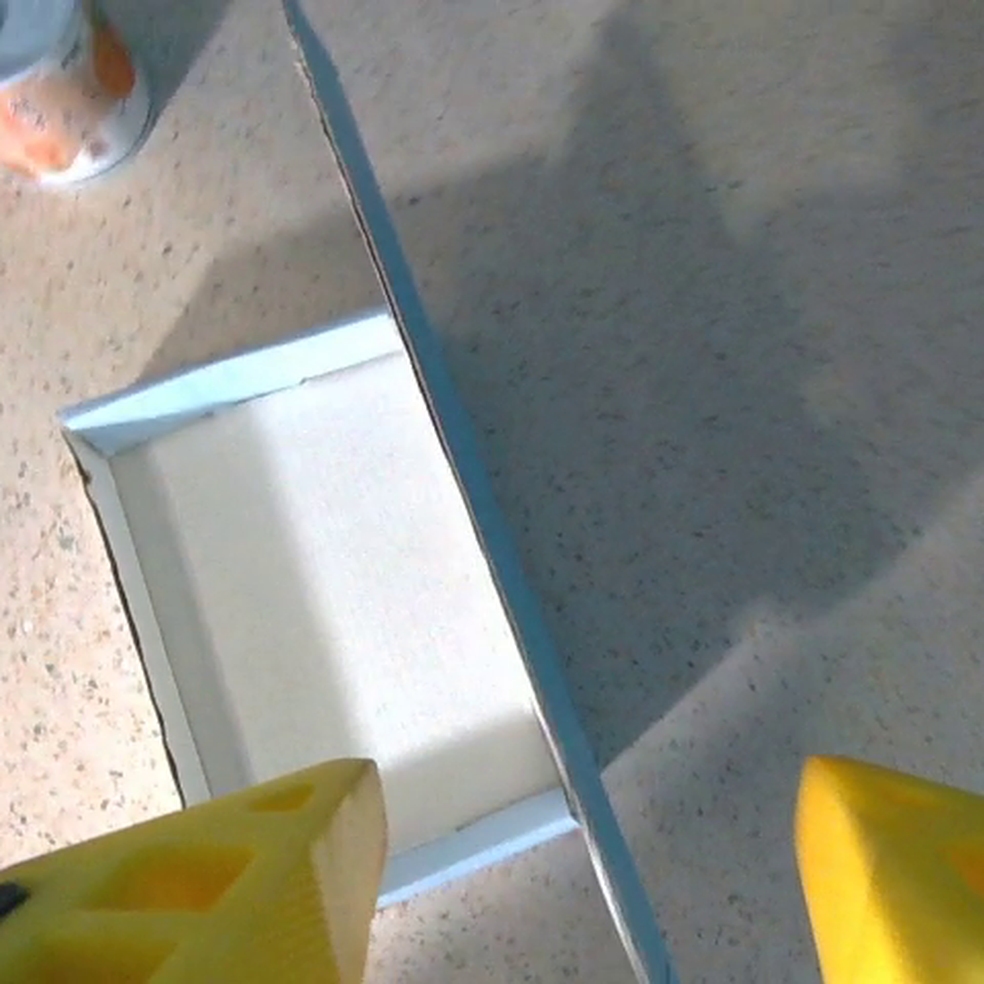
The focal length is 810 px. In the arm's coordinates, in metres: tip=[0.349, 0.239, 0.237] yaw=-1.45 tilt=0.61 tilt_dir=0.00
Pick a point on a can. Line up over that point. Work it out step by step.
Can: pixel (33, 76)
Going straight down, the gripper lands at: (539, 673)
Offset right in the picture ~ -0.181 m
Offset up in the picture ~ 0.213 m
Picture right, in the arm's axes = (cos(yaw), sin(yaw)) = (cos(-1.45), sin(-1.45)) = (0.121, -0.993)
Picture up, in the arm's axes = (-sin(yaw), cos(yaw)) = (0.993, 0.121)
Move = offset right * picture right + offset up * picture up = -0.181 * (0.121, -0.993) + 0.213 * (0.993, 0.121) = (0.190, 0.206) m
New position = tip + move = (0.349, 0.239) + (0.190, 0.206) = (0.539, 0.445) m
Length of the move = sqrt(0.190**2 + 0.206**2) = 0.280 m
Lined up before the move (within 0.02 m)? 0.280 >= 0.02, so no
